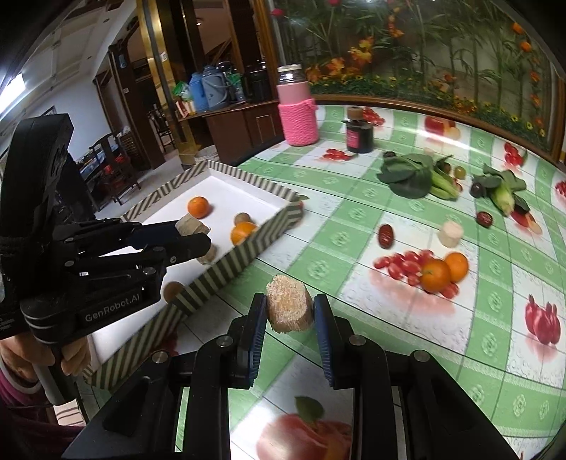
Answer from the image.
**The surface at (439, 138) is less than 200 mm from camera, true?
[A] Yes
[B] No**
B

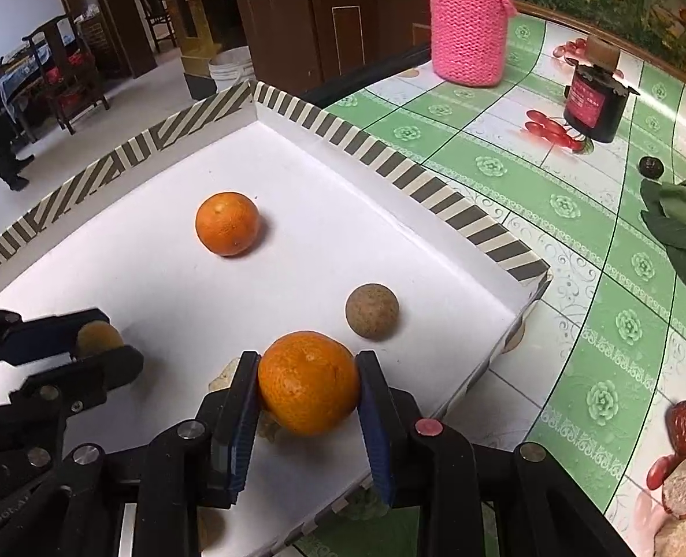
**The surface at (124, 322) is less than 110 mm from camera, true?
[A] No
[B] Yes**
A

